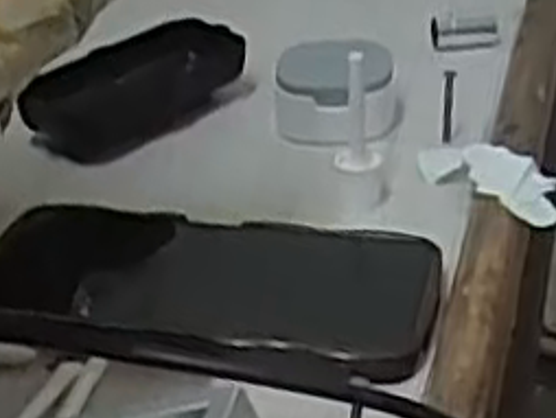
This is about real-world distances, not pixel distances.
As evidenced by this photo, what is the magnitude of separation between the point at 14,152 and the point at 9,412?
0.186 m

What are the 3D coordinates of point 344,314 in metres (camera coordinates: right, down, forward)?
(0.024, 0.038, 0.484)

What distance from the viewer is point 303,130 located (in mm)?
602

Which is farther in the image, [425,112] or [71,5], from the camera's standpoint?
[425,112]

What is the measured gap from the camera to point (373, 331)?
1.566ft

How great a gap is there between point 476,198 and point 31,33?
25.4 cm

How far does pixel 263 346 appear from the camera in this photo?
0.442m

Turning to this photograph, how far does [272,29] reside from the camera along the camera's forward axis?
898 millimetres

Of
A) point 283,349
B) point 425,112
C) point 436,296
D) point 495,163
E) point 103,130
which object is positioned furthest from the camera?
point 425,112

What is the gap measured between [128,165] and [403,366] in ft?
0.693

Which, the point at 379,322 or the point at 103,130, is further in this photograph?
the point at 103,130

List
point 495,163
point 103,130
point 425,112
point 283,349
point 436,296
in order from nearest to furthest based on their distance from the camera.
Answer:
point 283,349
point 436,296
point 495,163
point 103,130
point 425,112

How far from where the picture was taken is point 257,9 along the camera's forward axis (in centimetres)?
88.9

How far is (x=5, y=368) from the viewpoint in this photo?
0.445 metres

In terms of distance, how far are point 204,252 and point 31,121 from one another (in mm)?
146

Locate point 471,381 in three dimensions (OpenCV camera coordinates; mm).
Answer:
(63, 56, 432)

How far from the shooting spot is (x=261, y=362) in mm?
441

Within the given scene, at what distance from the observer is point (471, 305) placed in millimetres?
463

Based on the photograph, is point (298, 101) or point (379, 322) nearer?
point (379, 322)

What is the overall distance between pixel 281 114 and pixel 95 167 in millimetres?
88

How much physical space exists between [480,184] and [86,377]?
7.81 inches

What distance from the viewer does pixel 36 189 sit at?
0.580 m

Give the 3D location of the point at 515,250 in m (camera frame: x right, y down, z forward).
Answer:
(0.088, 0.016, 0.502)
